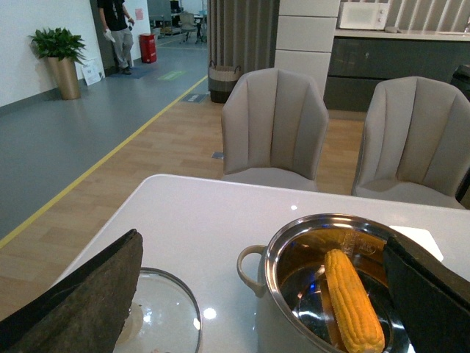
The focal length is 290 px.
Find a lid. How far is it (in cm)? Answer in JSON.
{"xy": [166, 319], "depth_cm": 46.2}
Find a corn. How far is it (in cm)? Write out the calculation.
Position in the image: (353, 305)
Edge pixels: (333, 308), (368, 297)
Size in the image = √((368 - 333)² + (308 - 297)²) = 37 px
Real size ≈ 4.9 cm
Distance from the camera = focal length × real size / size in the image = 290 × 4.9 / 37 = 38.4 cm
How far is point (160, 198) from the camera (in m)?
0.751
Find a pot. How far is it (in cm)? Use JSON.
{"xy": [268, 316], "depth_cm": 35.6}
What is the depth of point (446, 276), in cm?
7.7
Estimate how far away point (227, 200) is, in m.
0.748
